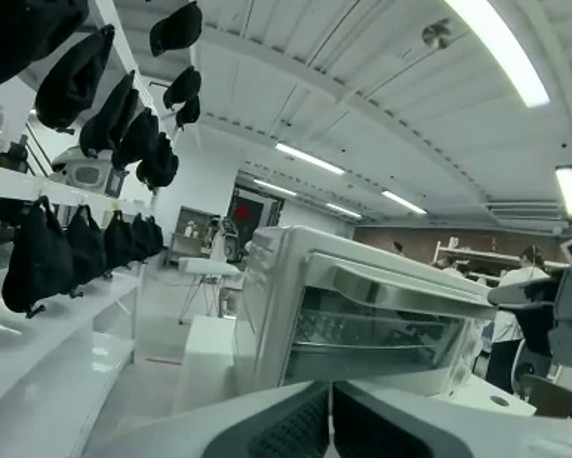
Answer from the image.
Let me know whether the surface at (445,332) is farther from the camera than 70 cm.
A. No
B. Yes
A. No

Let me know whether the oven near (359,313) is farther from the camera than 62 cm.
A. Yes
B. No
B. No

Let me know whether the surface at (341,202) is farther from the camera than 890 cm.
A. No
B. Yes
A. No

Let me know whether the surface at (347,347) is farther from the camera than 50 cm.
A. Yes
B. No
B. No

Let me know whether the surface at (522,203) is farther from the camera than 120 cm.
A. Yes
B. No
A. Yes

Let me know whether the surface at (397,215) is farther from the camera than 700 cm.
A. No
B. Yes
A. No

